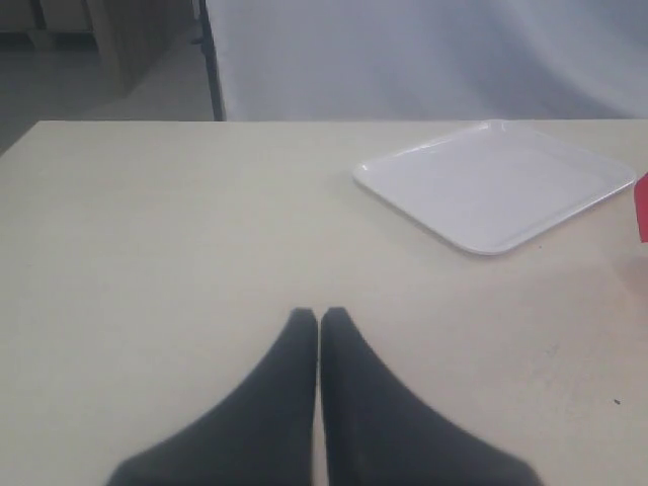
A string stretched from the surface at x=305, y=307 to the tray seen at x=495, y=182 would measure 27 cm.
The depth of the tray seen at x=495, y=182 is 53 cm.
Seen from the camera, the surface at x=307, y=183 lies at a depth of 54 cm.
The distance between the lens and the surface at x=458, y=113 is 89 cm.
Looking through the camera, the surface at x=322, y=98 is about 89 cm away.
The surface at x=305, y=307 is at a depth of 38 cm.
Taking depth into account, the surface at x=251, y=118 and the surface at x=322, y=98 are 13 cm apart.
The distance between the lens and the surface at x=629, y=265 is 42 cm.
